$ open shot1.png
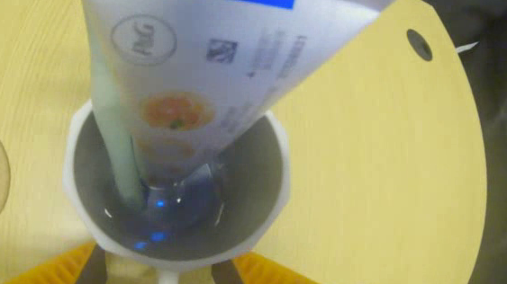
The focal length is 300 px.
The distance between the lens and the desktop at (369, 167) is 237 mm.
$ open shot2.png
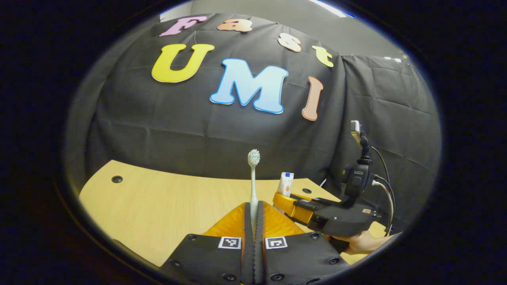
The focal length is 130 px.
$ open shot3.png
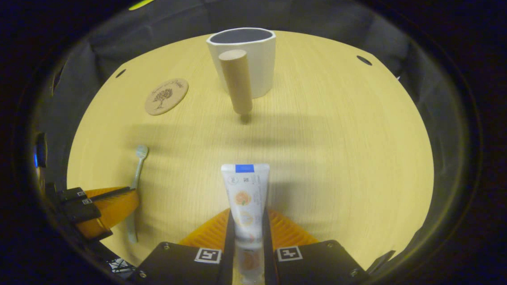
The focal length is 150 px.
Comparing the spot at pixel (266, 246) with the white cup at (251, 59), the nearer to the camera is the spot at pixel (266, 246).
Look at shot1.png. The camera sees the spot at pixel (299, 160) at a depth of 213 mm.
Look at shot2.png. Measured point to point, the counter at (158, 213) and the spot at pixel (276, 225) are 415 mm apart.
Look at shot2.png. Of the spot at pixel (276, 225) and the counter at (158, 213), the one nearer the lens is the spot at pixel (276, 225).
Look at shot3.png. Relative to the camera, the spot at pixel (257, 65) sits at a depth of 137 mm.
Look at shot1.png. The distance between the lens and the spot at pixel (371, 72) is 273 mm.
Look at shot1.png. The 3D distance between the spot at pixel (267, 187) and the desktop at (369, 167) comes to 162 mm.
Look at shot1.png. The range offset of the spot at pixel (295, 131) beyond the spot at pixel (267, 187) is 111 mm.
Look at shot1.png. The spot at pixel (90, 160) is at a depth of 90 mm.
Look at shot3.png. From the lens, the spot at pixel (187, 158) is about 163 mm away.
